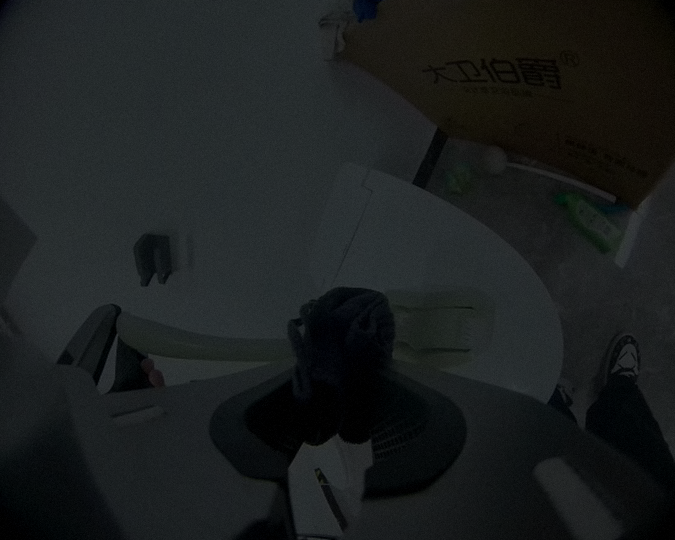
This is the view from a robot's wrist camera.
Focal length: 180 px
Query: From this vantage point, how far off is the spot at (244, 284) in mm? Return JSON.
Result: {"value_mm": 766}
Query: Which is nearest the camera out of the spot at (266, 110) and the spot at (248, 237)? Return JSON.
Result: {"value": "spot at (266, 110)"}
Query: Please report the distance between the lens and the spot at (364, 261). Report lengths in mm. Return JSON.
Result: {"value_mm": 433}
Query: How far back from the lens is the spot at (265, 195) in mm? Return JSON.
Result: {"value_mm": 579}
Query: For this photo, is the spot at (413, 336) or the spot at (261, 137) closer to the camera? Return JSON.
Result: {"value": "spot at (413, 336)"}
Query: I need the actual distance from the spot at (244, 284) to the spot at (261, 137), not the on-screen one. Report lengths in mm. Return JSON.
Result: {"value_mm": 584}
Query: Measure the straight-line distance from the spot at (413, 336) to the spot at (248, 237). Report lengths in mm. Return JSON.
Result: {"value_mm": 650}
